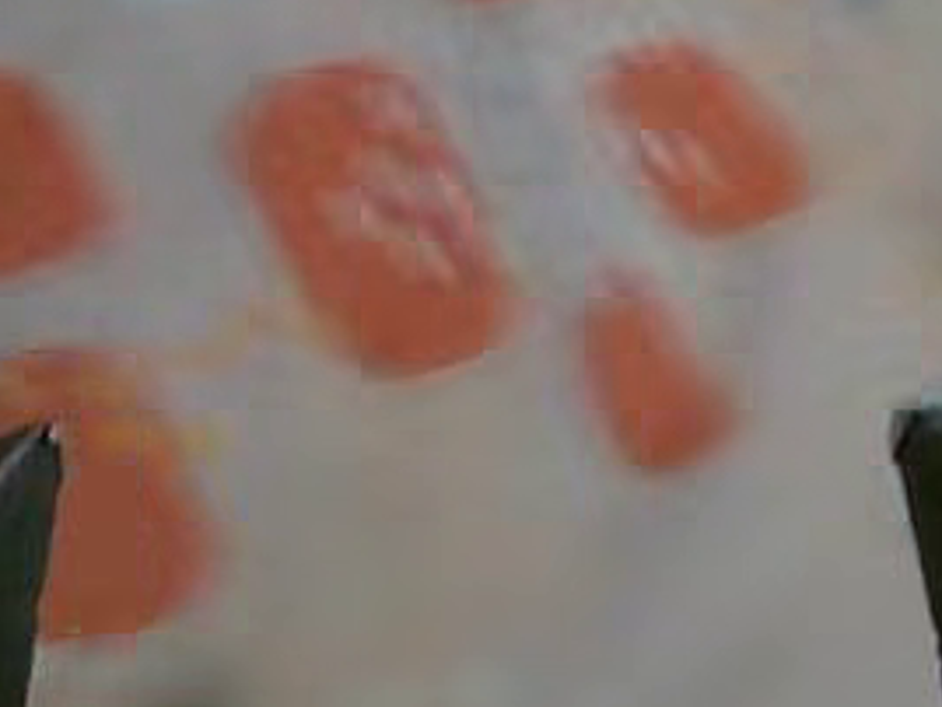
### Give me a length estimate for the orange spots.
4.5 cm.

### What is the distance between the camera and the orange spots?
19.1 cm.

